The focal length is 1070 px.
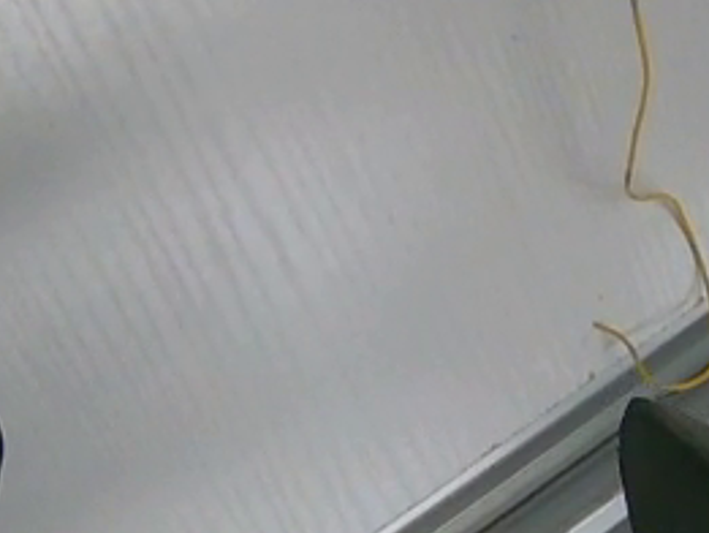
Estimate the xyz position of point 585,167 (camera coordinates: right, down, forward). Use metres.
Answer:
(0.061, -0.026, 0.297)

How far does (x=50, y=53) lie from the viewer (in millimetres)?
222

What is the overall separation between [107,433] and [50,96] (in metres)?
0.079

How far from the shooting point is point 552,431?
12.38 inches

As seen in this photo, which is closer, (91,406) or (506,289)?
(91,406)

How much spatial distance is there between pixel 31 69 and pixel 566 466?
19.4cm

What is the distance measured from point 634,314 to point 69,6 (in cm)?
18.3

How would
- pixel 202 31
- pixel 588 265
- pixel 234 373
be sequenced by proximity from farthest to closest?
1. pixel 588 265
2. pixel 234 373
3. pixel 202 31

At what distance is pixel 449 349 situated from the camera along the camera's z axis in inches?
11.37

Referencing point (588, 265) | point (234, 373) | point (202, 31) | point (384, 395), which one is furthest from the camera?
point (588, 265)

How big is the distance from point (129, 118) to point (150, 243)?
0.029m

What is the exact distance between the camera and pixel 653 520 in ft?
0.449

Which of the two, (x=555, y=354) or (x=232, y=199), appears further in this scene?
(x=555, y=354)

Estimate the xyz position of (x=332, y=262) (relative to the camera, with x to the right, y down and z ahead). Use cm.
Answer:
(-0.7, 0.0, 26.6)

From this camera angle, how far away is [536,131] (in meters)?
0.286

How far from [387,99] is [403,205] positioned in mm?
27

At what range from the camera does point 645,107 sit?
11.86 inches

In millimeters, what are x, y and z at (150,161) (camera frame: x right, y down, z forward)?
(-47, -23, 238)

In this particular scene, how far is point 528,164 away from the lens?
0.287m

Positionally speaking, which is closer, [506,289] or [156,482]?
[156,482]

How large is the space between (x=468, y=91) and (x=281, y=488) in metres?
0.112

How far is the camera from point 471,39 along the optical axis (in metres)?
0.270

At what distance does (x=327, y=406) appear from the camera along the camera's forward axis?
0.275 metres
